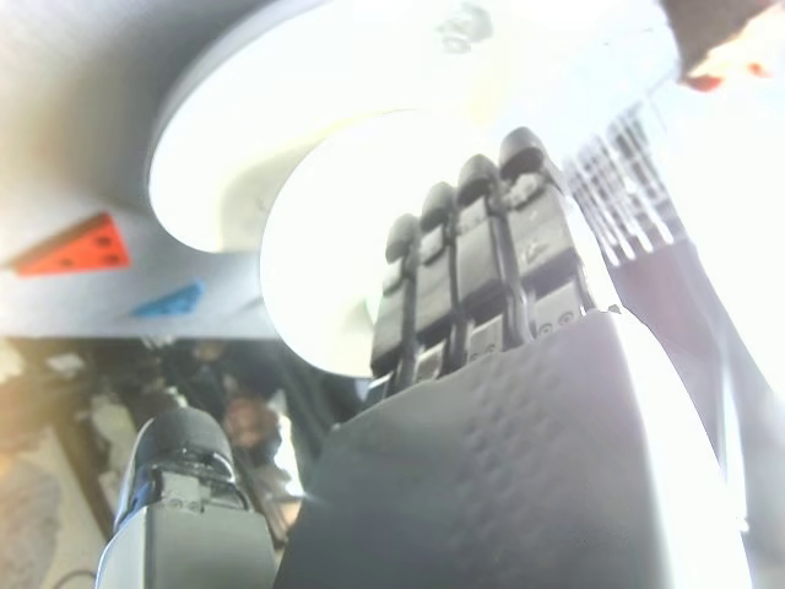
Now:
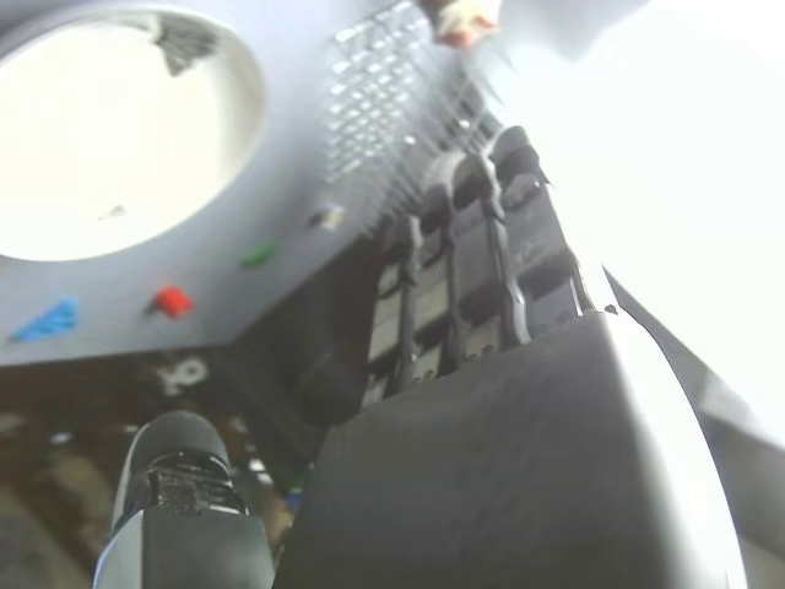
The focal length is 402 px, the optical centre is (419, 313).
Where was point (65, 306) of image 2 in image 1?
[190, 291]
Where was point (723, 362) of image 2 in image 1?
out of view
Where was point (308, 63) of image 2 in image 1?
[518, 82]
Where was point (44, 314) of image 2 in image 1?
[168, 296]
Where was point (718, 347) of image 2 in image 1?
out of view
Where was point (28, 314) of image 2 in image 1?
[155, 294]
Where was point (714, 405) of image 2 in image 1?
out of view
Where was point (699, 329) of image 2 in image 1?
out of view
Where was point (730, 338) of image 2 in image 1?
out of view
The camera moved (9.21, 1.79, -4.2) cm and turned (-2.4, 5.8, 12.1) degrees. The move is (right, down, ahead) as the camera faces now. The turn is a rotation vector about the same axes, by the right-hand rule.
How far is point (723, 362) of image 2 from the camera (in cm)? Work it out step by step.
In image 1: out of view, so can't triangulate
Depth ≈ 57.0 cm
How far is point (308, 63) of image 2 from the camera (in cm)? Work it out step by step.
In image 1: (518, 82)
Lens distortion: small
Without the rotation = (518, 82) rotated by (2.4, -5.8, -12.1) degrees = (425, 51)
Shift in x = 425 - 308 = 117 px
Pixels from centre = 425 - 419 = 6 px
Depth = (focal length · move right - pixels from centre · move ahead) / shift = (402 · 9.21 - 6 · (-4.2)) / 117 = (3702.42 - (-25.2)) / 117 = 3727.62 / 117 = 31.9 cm
